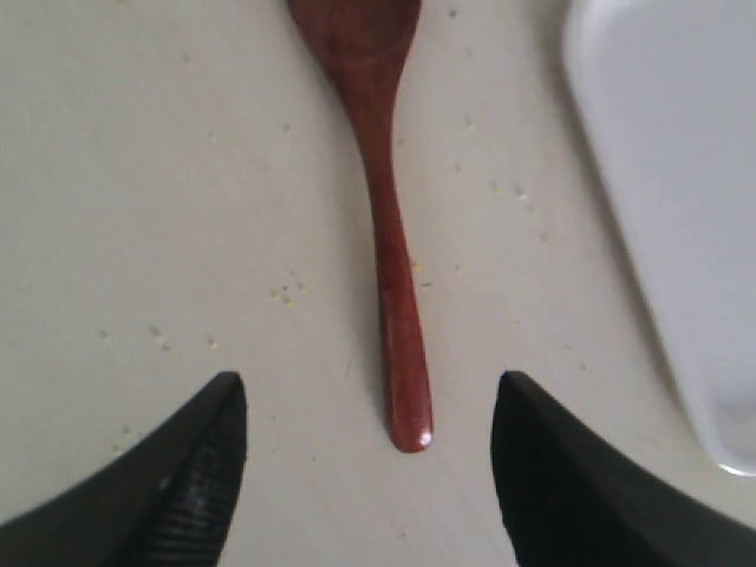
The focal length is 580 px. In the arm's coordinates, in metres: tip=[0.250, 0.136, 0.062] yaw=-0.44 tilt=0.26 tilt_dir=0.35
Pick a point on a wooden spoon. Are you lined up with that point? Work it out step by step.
Wooden spoon: at (358, 38)
Spot straight below the gripper: (329, 318)
Gap right in the picture ≈ 0.007 m
Gap up in the picture ≈ 0.085 m
Picture right, in the arm's axes = (cos(yaw), sin(yaw)) = (cos(-0.44), sin(-0.44)) = (0.905, -0.426)
Picture up, in the arm's axes = (-sin(yaw), cos(yaw)) = (0.426, 0.905)
Move = gap right * picture right + gap up * picture up = 0.007 * (0.905, -0.426) + 0.085 * (0.426, 0.905) = (0.043, 0.074) m
Goal = tip + move = (0.250, 0.136) + (0.043, 0.074) = (0.293, 0.210) m
Length of the move = sqrt(0.043^2 + 0.074^2) = 0.086 m
Lined up (within 0.02 m)? 0.086 >= 0.02, so no
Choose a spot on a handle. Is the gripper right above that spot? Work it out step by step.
Handle: at (405, 369)
Spot straight below the gripper: (329, 318)
Gap right in the picture ≈ 0.024 m
Gap up in the picture ≈ -0.015 m
Picture right, in the arm's axes = (cos(yaw), sin(yaw)) = (cos(-0.44), sin(-0.44)) = (0.905, -0.426)
Picture up, in the arm's axes = (-sin(yaw), cos(yaw)) = (0.426, 0.905)
Move = gap right * picture right + gap up * picture up = 0.024 * (0.905, -0.426) + (-0.015) * (0.426, 0.905) = (0.015, -0.024) m
Goal = tip + move = (0.250, 0.136) + (0.015, -0.024) = (0.265, 0.112) m
Length of the move = sqrt(0.015^2 + (-0.024)^2) = 0.028 m
Lined up (within 0.02 m)? 0.028 >= 0.02, so no
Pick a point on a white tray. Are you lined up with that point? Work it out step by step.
White tray: at (663, 70)
Spot straight below the gripper: (329, 318)
Gap right in the picture ≈ 0.113 m
Gap up in the picture ≈ 0.083 m
Picture right, in the arm's axes = (cos(yaw), sin(yaw)) = (cos(-0.44), sin(-0.44)) = (0.905, -0.426)
Picture up, in the arm's axes = (-sin(yaw), cos(yaw)) = (0.426, 0.905)
Move = gap right * picture right + gap up * picture up = 0.113 * (0.905, -0.426) + 0.083 * (0.426, 0.905) = (0.138, 0.027) m
Goal = tip + move = (0.250, 0.136) + (0.138, 0.027) = (0.388, 0.163) m
Length of the move = sqrt(0.138^2 + 0.027^2) = 0.141 m
Lined up (within 0.02 m)? 0.141 >= 0.02, so no
